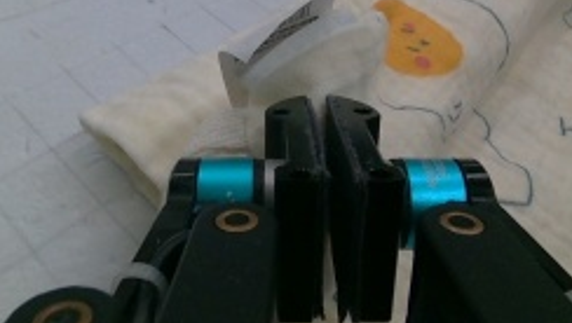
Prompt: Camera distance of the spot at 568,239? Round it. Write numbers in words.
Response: sixteen centimetres

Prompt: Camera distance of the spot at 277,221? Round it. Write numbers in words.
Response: seven centimetres

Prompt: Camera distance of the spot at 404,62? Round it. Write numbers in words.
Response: sixteen centimetres

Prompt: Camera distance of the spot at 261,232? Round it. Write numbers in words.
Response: seven centimetres

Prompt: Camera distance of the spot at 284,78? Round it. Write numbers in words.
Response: eleven centimetres

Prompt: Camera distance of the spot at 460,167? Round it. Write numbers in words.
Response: eight centimetres

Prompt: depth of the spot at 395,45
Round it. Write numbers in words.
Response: seventeen centimetres

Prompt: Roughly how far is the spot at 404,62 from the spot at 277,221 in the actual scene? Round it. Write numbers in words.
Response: ten centimetres

